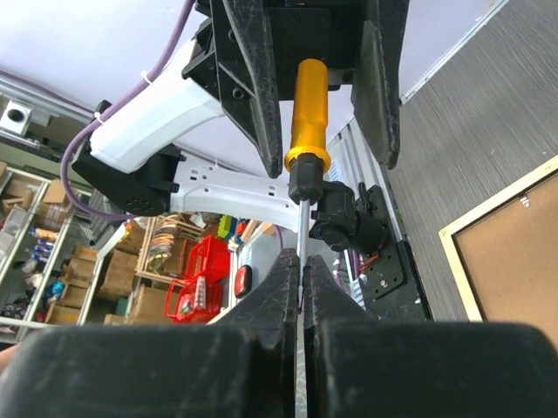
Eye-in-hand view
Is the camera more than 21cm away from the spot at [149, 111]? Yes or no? Yes.
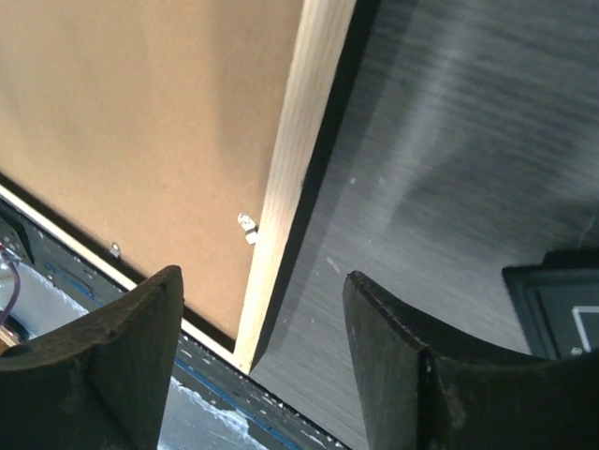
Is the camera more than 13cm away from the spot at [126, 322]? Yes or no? No.
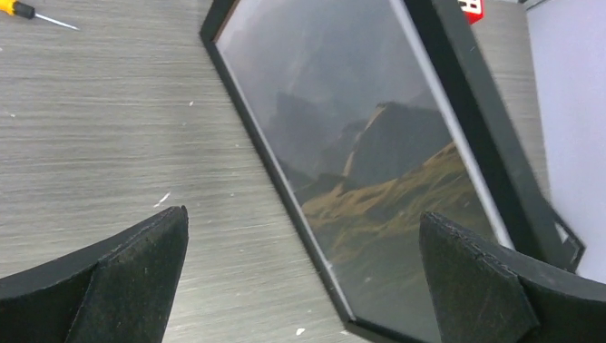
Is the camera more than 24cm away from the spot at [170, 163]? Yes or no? Yes.
